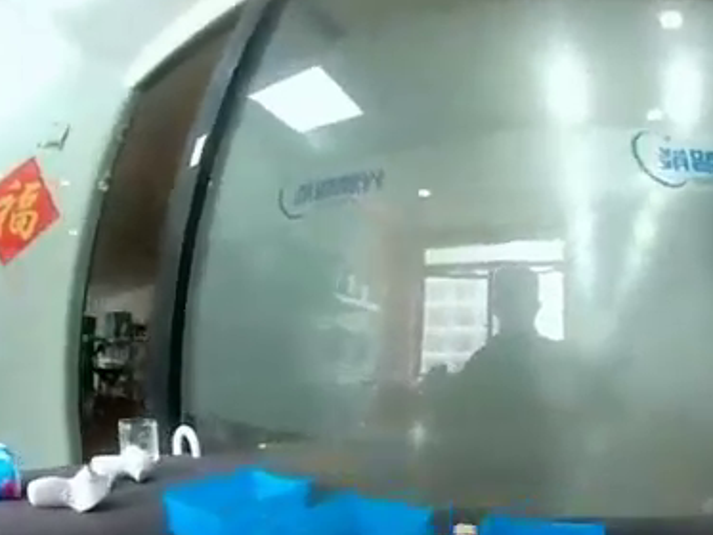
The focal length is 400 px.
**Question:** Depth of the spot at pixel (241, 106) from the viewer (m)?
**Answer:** 1.025 m.

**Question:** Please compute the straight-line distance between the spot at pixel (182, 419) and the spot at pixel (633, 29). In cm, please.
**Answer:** 124.1 cm.

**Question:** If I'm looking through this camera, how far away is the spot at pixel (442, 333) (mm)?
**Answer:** 578 mm.

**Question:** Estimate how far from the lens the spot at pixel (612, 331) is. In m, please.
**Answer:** 0.450 m.

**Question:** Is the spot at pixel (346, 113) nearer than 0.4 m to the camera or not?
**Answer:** No.

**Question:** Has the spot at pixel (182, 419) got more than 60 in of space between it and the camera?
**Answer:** No.

